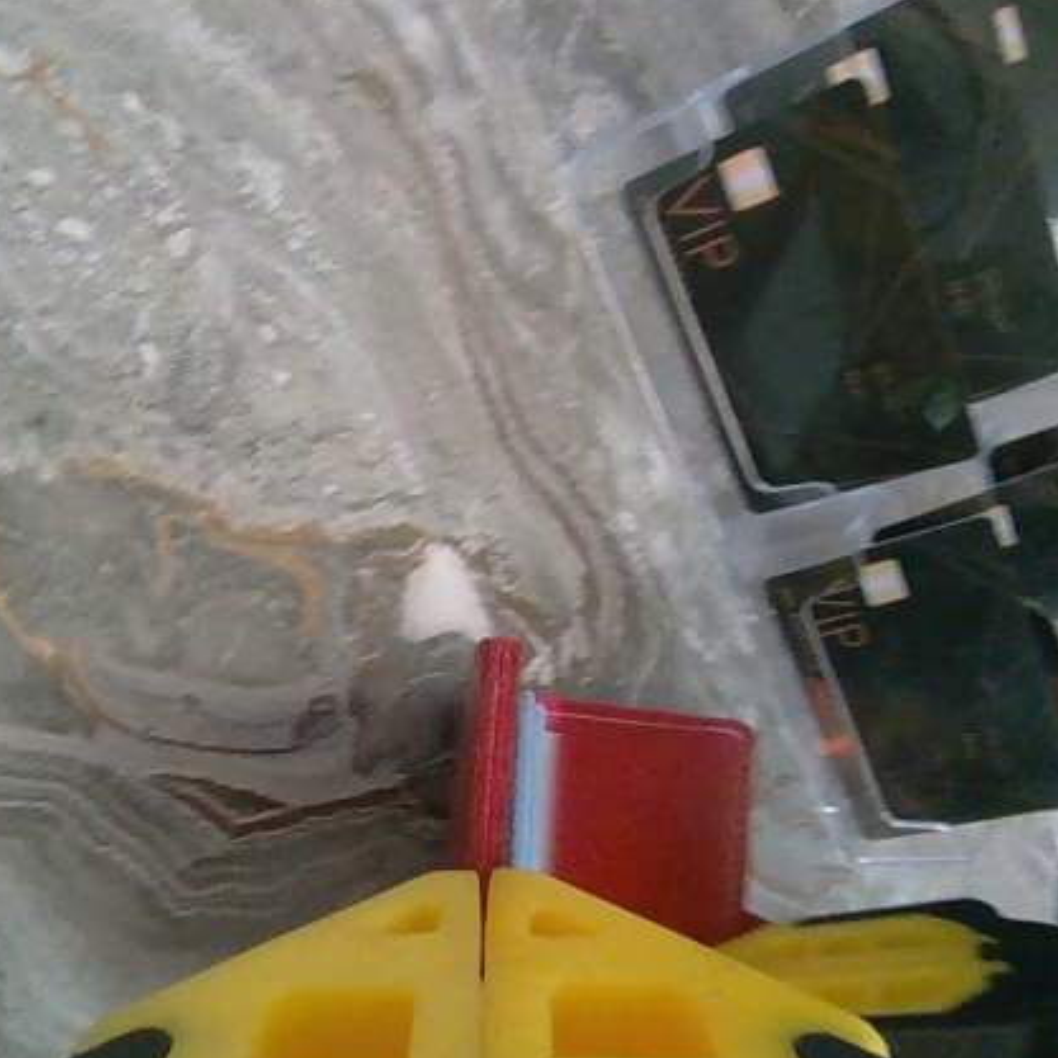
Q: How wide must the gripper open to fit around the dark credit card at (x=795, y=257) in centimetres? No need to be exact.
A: about 5 centimetres
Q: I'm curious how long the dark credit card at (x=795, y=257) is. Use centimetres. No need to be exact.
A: about 8 centimetres
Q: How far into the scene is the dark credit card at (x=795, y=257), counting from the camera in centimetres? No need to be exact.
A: about 21 centimetres
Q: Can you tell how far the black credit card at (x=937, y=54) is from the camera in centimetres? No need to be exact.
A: about 20 centimetres
